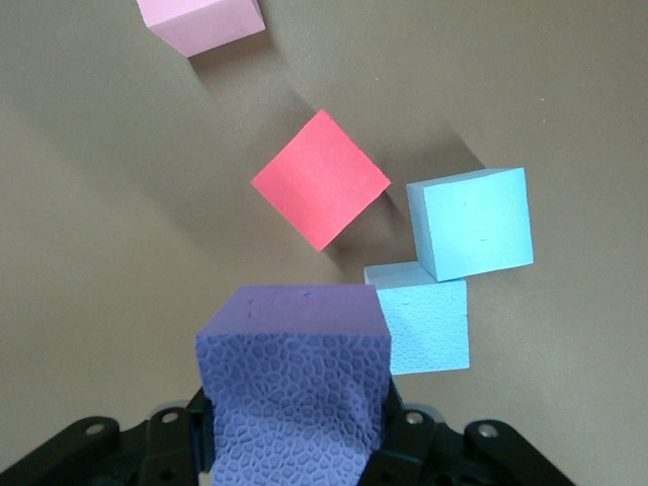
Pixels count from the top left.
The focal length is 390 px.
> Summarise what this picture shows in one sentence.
A black gripper holds a textured purple cube above a plain surface where two light blue cubes, a bright pinkish-red cube and a partly visible pale pink cube can be seen.
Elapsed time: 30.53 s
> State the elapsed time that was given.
The elapsed time is 30.53 s.
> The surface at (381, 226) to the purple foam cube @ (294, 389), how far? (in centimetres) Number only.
19.2
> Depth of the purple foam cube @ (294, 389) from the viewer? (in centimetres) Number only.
12.6
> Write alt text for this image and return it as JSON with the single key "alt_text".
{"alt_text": "View from above of a black gripper holding a purple cube, with light blue, pinkish-red and pale pink cubes nearby on a grey-brown surface."}
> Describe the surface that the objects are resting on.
They rest on a plain, smooth, grey-brown surface.
